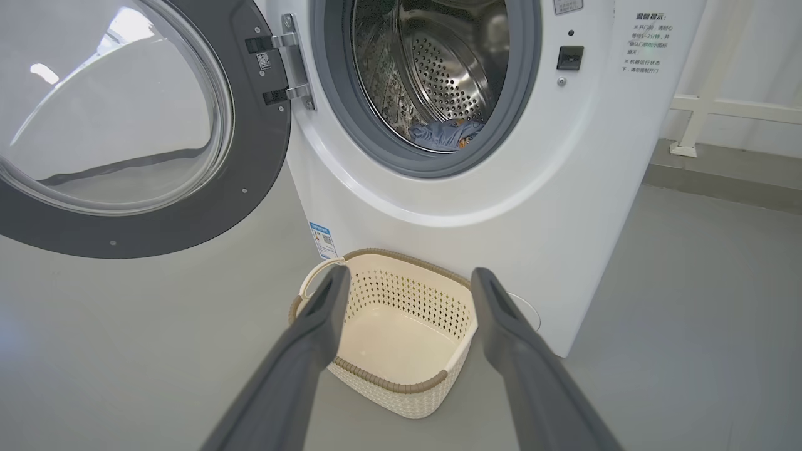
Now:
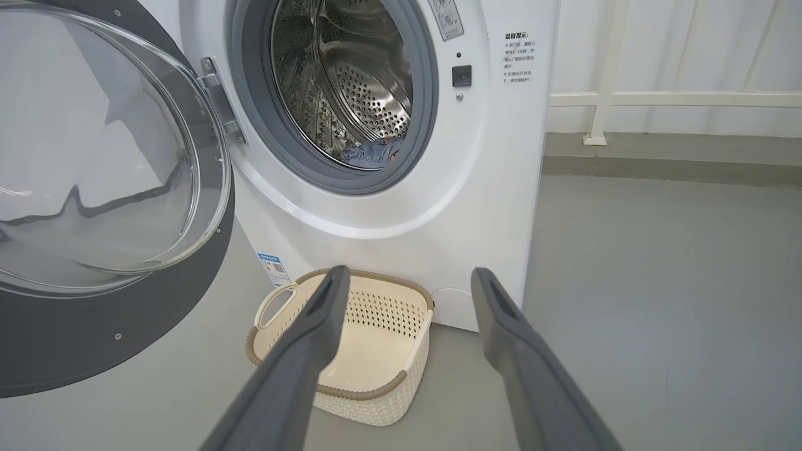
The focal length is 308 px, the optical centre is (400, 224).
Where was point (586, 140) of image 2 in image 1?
[674, 149]
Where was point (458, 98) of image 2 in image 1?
[560, 82]
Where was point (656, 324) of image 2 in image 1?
[730, 367]
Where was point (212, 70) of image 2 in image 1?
[291, 28]
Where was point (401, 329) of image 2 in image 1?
[446, 326]
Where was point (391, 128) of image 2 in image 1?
[461, 110]
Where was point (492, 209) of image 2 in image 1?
[575, 213]
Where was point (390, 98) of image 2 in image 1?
[465, 76]
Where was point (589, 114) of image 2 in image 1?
[682, 120]
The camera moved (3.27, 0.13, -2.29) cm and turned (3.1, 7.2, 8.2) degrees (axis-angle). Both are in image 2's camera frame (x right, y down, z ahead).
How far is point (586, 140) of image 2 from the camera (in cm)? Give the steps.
Same point in image 1: (674, 149)
Lens distortion: too large to triangulate
Depth ≈ 90.2 cm
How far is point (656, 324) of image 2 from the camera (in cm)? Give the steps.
Same point in image 1: (730, 367)
Lens distortion: too large to triangulate
Depth ≈ 50.2 cm
